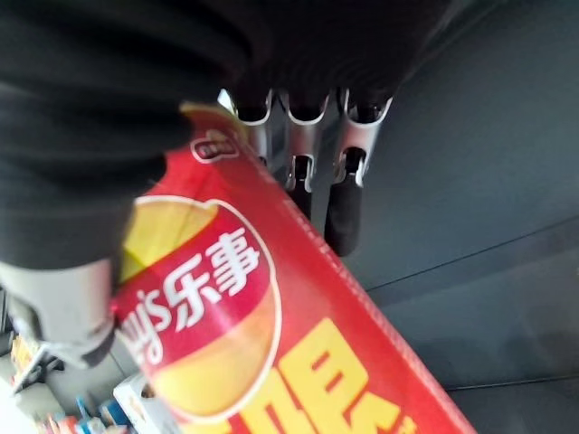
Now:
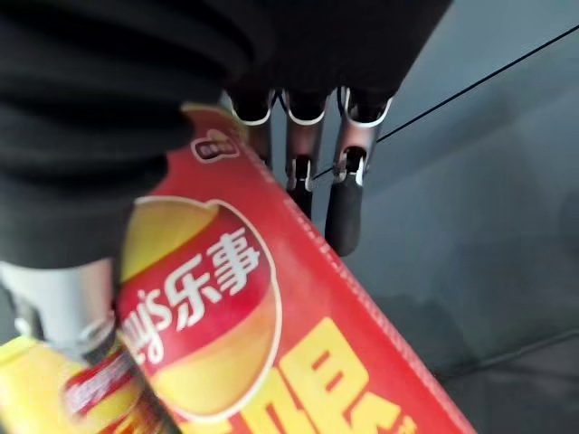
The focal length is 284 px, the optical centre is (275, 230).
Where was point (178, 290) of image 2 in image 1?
moved
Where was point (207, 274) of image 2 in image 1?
moved
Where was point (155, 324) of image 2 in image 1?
moved
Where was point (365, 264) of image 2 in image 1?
[492, 314]
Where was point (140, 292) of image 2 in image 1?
moved
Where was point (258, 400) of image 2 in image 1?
moved
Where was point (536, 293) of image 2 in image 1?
out of view
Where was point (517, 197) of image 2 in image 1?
out of view
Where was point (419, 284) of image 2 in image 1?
[533, 332]
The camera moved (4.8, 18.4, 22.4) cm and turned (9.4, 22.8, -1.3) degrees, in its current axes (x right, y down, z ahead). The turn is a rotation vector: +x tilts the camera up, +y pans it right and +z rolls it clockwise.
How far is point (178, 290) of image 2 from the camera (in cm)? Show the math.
Match in image 1: it moved, so can't triangulate
Depth ~ 7.2 cm
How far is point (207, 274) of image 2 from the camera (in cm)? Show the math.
Match in image 1: it moved, so can't triangulate
Depth ~ 7.3 cm
